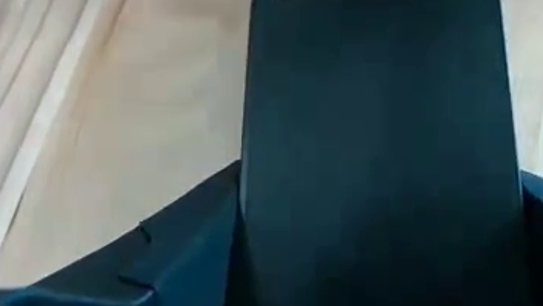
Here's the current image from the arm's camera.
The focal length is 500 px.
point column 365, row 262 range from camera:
8.0 centimeters.
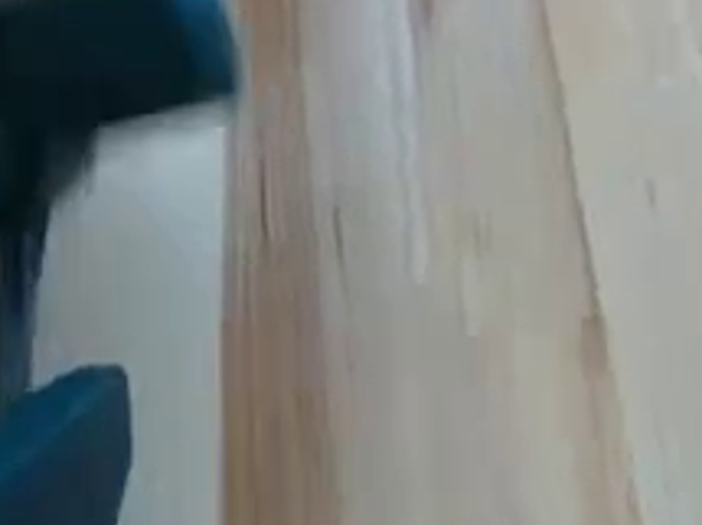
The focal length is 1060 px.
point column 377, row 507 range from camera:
23.8 centimeters.
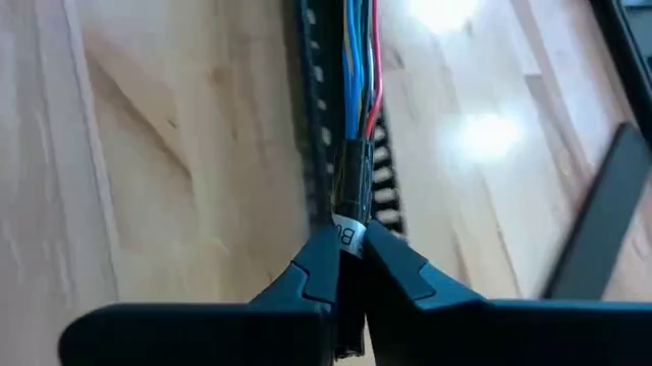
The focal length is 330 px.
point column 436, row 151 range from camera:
27.3 centimeters.
